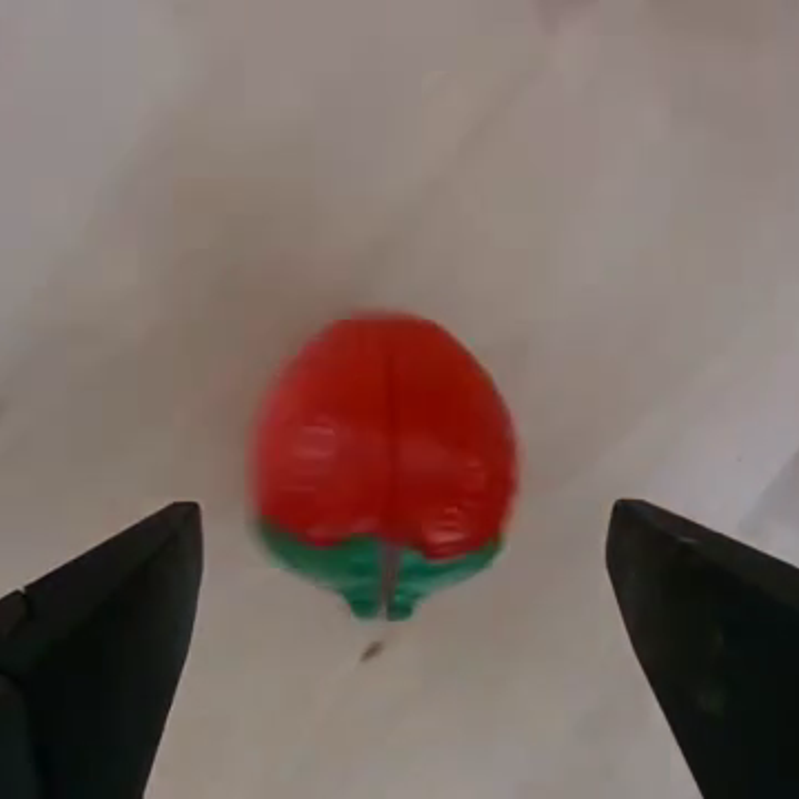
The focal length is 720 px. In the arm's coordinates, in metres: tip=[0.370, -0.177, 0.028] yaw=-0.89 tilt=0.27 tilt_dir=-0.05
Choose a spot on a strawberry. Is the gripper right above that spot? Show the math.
Strawberry: at (385, 462)
Where the gripper would land: (388, 532)
Offset right in the image ≈ -0.003 m
Offset up in the image ≈ 0.013 m
Image right, in the arm's axes = (cos(yaw), sin(yaw)) = (cos(-0.89), sin(-0.89)) = (0.629, -0.777)
Image up, in the arm's axes = (-sin(yaw), cos(yaw)) = (0.777, 0.629)
Move = offset right × image right + offset up × image up = -0.003 × (0.629, -0.777) + 0.013 × (0.777, 0.629) = (0.008, 0.011) m
Goal = tip + move = (0.370, -0.177) + (0.008, 0.011) = (0.378, -0.166) m
Length of the move = √(0.008² + 0.011²) = 0.014 m
Lined up (within 0.02 m)? 0.014 < 0.02, so yes
